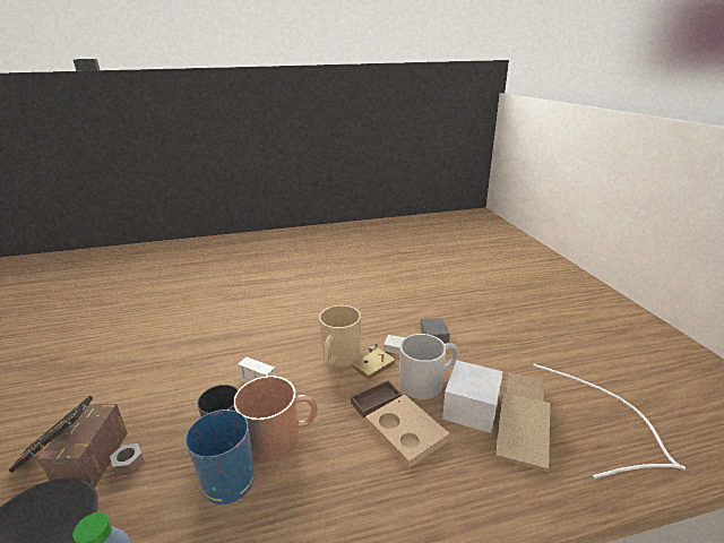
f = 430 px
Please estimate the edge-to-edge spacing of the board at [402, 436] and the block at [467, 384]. about 0.024m
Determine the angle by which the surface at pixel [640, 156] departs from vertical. about 0 deg
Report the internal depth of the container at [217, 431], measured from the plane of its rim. about 0.096m
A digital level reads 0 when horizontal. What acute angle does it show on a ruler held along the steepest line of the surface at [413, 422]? about 0 deg
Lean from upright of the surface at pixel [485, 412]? about 0 deg
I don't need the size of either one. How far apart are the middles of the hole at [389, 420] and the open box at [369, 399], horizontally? about 0.063m
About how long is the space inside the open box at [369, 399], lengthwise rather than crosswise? about 0.073m
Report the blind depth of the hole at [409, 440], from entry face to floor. about 0.009m
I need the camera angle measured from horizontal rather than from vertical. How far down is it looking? about 27 deg
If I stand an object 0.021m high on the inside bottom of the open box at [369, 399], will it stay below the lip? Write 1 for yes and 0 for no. 0
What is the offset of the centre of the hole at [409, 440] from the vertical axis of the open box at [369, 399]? about 0.110m
